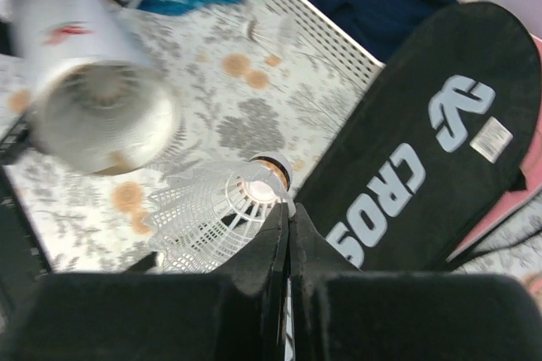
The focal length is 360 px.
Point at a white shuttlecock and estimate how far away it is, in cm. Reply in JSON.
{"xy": [272, 30], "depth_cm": 54.3}
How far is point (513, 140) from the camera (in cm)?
46.8
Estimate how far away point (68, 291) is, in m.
0.033
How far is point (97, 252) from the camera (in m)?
0.437
